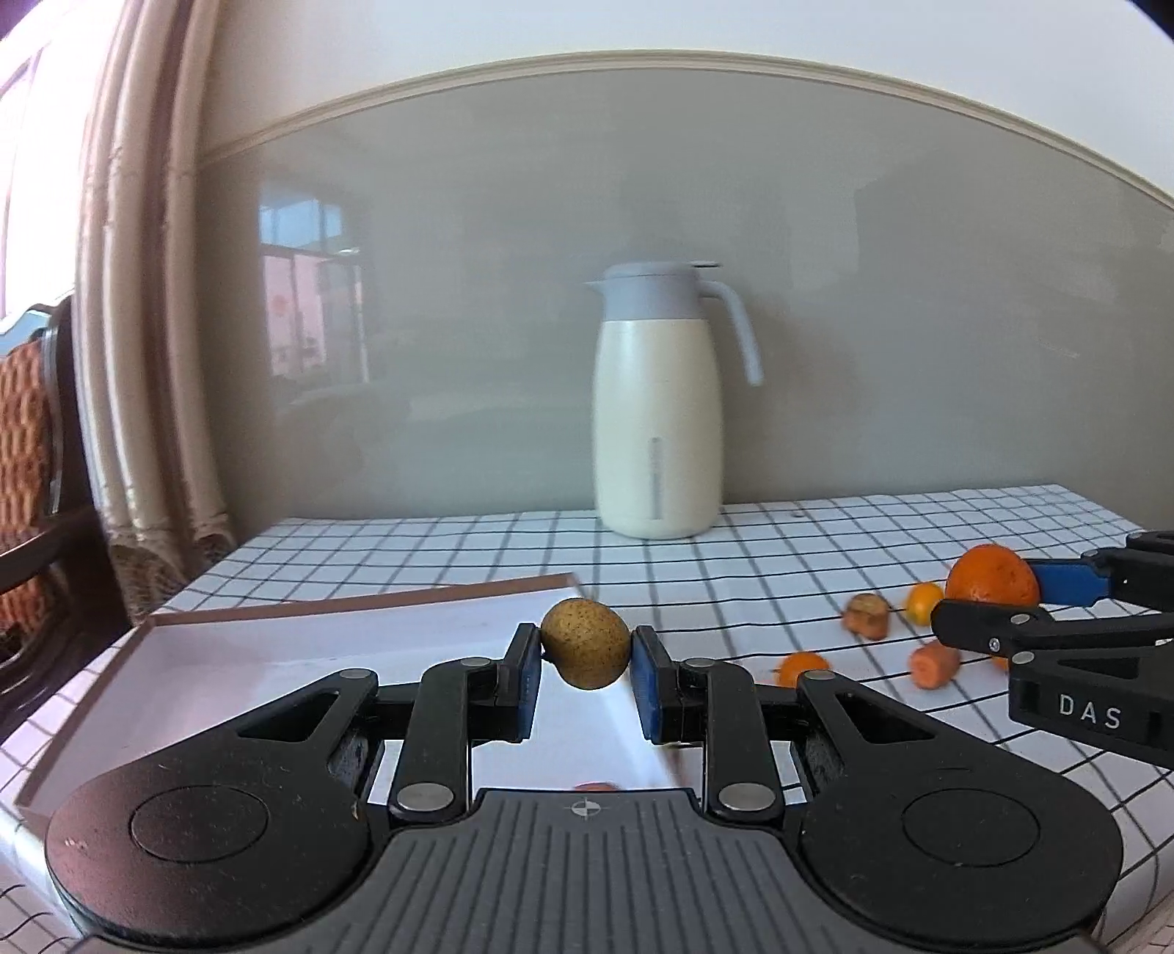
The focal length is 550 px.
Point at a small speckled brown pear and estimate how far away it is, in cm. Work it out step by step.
Location: (585, 643)
Opposite edges: (551, 608), (620, 676)
Size in the image = sqrt((620 - 551)^2 + (676 - 608)^2) = 97 px
Actual size ≈ 2.7 cm
Depth = focal length * actual size / size in the image = 550 * 2.7 / 97 = 15.3 cm
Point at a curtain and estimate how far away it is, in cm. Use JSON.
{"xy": [147, 353], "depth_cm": 52.4}
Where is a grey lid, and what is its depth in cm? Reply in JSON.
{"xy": [651, 271], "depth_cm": 48.7}
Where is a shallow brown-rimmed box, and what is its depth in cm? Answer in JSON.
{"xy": [355, 638], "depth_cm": 35.7}
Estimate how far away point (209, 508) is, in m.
0.623
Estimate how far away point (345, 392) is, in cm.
64.3
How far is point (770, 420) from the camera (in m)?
0.634
